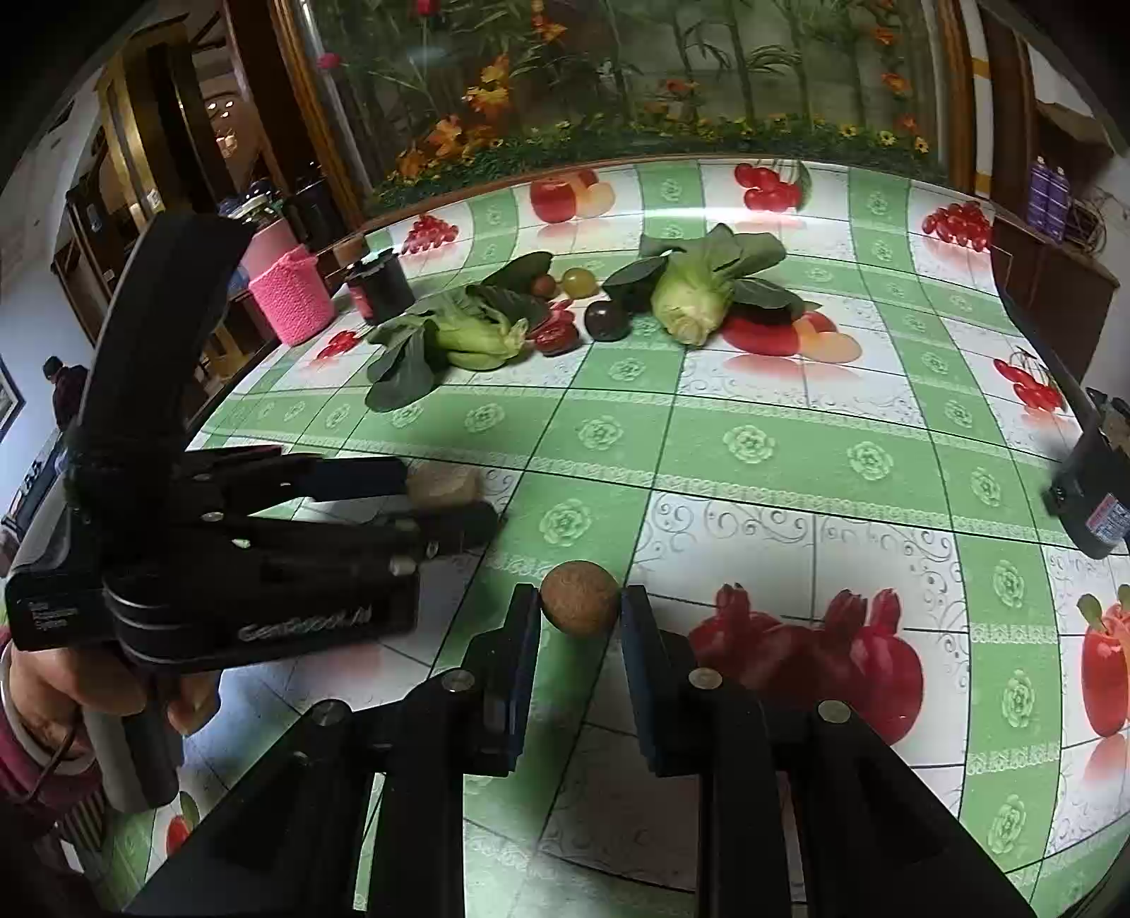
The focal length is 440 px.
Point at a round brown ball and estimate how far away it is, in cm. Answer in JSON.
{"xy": [578, 591], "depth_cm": 11.3}
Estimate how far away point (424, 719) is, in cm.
6.6
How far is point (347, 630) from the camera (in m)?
0.092
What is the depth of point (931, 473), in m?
0.149
